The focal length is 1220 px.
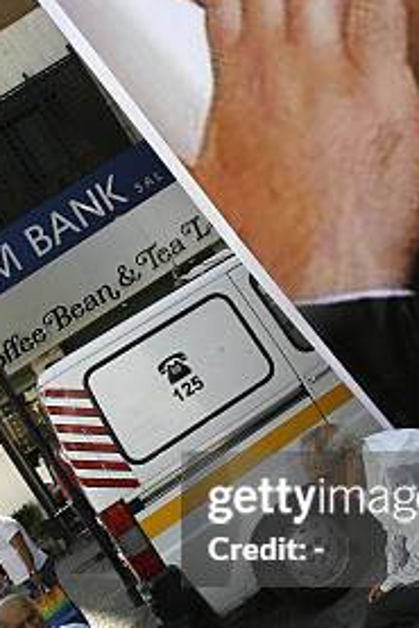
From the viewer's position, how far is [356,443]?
7285 mm

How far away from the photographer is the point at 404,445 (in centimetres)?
505

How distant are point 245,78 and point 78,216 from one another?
2.37 metres

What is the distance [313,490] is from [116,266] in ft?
9.14

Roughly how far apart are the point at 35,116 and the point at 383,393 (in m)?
13.6

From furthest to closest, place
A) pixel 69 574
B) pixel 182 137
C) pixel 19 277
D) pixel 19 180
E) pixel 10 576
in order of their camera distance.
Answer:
pixel 19 180, pixel 69 574, pixel 10 576, pixel 19 277, pixel 182 137

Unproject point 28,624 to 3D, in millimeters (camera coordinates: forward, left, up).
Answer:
(5384, 783, -1345)

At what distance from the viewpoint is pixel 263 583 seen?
24.7 ft

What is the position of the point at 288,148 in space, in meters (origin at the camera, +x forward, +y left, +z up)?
(6.93, -0.45, 0.94)

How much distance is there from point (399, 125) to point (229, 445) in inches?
87.3

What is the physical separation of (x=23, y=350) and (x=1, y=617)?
4.16m

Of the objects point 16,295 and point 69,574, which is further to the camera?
point 69,574

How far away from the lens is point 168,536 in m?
7.57

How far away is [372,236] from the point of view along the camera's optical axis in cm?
700

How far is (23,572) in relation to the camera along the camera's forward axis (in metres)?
11.1

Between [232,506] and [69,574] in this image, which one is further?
[69,574]

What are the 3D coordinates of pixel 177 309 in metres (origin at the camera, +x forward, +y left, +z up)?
(7.74, 0.20, 0.03)

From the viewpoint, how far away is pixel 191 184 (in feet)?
22.8

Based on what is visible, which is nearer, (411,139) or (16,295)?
(411,139)

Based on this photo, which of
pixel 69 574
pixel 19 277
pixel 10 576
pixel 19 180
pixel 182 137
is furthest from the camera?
pixel 19 180

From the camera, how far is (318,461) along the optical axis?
24.1 feet

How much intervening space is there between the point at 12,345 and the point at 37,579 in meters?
2.45

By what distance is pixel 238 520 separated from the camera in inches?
301
